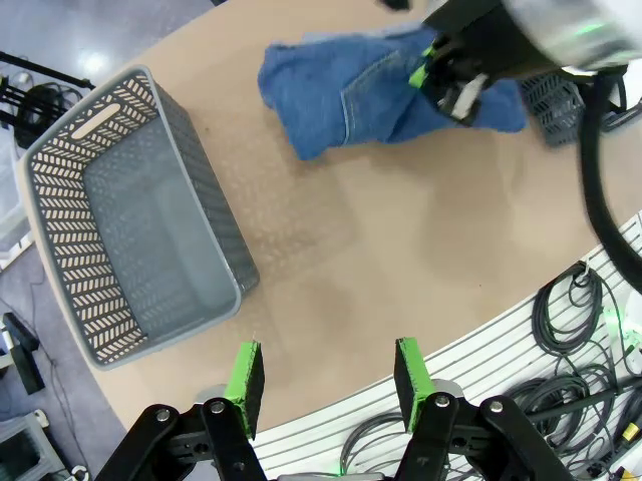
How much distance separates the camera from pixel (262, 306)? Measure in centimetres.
47 cm.
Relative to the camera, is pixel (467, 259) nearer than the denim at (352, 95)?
Nope.
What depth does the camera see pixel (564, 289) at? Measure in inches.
22 in.
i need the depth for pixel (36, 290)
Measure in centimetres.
146 cm.
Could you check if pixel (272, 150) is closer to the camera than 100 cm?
Yep.
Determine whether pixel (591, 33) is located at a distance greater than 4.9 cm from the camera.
Yep.
